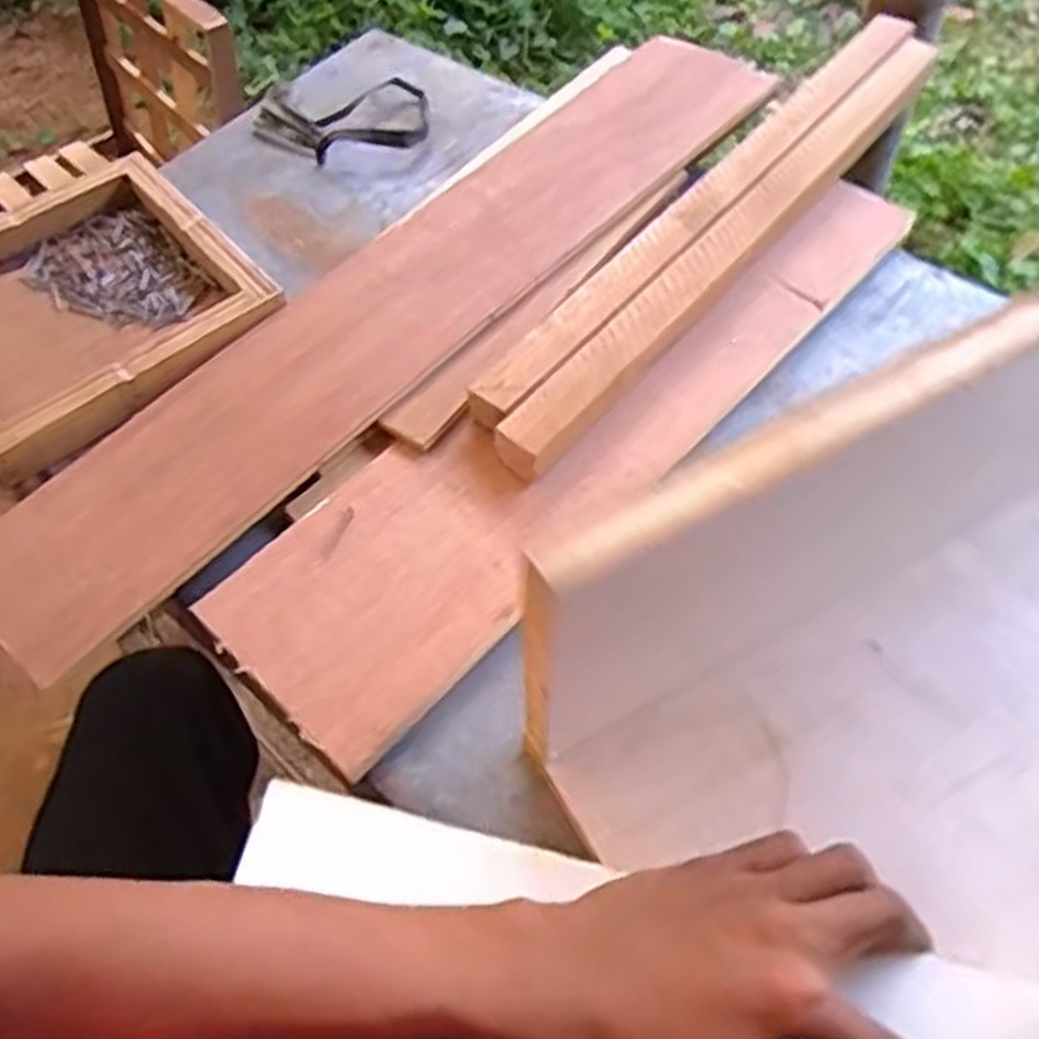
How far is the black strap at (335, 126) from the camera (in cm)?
86.2
